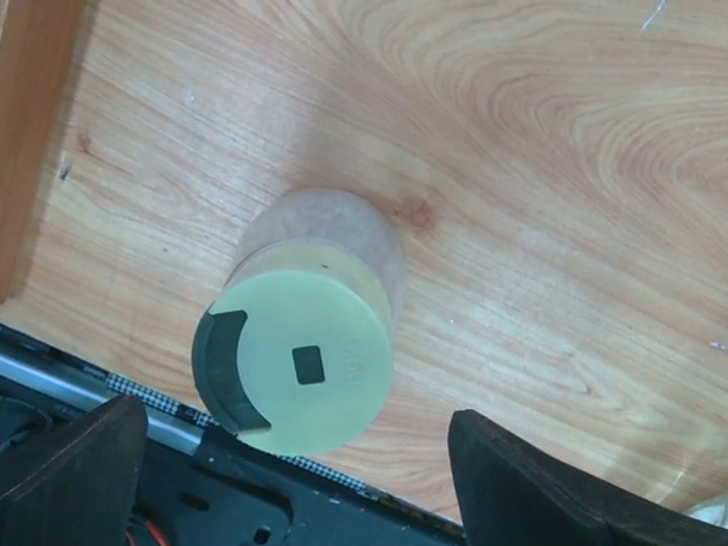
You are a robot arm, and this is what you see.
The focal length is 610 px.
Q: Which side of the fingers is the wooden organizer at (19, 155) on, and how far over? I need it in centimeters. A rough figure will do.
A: left 10 centimeters
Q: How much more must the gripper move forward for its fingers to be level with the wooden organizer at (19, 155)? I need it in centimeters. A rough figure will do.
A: 11 centimeters
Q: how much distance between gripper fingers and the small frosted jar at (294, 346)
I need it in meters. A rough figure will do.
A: 0.02 meters
